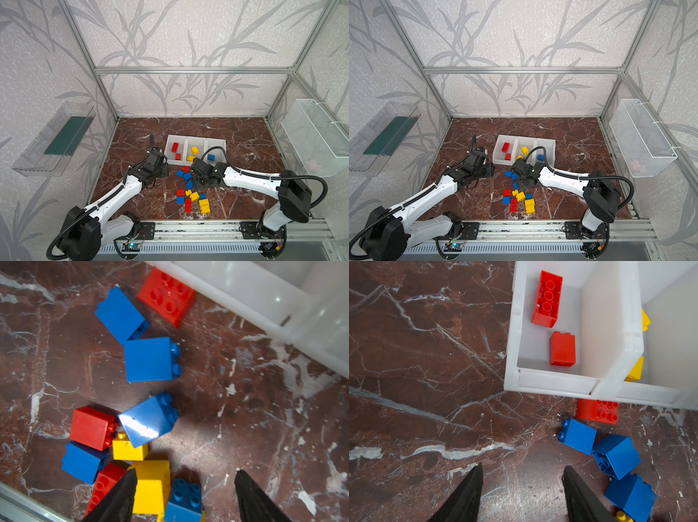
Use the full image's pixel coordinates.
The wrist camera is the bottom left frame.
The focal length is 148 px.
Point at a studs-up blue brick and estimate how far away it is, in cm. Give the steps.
Position in the image: (184, 498)
Opposite edges: (168, 500), (201, 500)
Size in the image = 201 − 168 = 33 px
True size ≈ 3.1 cm
Distance from the camera = focal length × true size / size in the image = 148 × 3.1 / 33 = 13.9 cm
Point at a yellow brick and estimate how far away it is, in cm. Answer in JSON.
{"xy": [152, 486], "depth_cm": 13.3}
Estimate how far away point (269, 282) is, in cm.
9.3
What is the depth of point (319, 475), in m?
0.145
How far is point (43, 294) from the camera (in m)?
0.157
